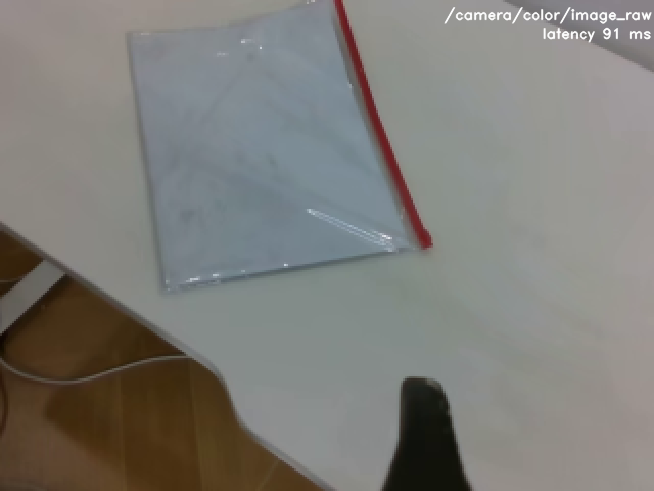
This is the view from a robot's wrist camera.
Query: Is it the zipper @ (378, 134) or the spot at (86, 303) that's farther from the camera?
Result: the spot at (86, 303)
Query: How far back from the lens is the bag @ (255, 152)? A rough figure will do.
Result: 59 cm
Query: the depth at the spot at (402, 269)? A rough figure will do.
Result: 54 cm
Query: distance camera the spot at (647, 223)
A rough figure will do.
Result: 59 cm
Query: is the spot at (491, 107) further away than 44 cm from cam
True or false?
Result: true
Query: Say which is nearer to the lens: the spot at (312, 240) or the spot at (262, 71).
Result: the spot at (312, 240)
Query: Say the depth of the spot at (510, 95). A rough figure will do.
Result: 67 cm
